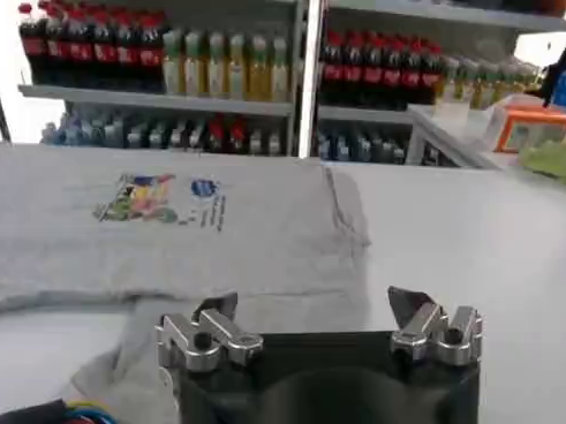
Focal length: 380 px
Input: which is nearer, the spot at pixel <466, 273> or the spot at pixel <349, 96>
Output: The spot at pixel <466, 273>.
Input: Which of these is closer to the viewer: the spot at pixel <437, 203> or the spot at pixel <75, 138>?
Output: The spot at pixel <437, 203>.
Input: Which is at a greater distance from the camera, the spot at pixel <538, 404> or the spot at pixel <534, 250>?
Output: The spot at pixel <534, 250>.
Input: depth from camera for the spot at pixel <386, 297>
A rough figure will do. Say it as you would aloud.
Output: Thirty-five centimetres.
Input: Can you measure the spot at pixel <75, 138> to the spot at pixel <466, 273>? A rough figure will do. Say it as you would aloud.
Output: One hundred forty centimetres.
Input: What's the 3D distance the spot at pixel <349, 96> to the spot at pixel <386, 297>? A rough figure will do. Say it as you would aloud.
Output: One hundred sixteen centimetres.
